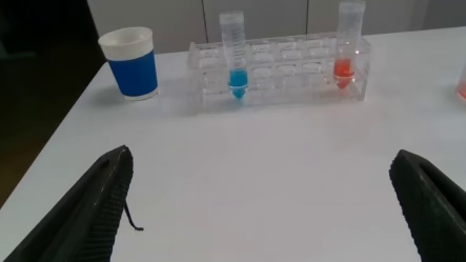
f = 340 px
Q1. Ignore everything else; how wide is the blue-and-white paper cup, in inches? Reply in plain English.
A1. From the image, the width of the blue-and-white paper cup is estimated at 2.4 inches.

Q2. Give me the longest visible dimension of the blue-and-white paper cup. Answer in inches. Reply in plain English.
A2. Judging from the image, the blue-and-white paper cup is about 4.3 inches long.

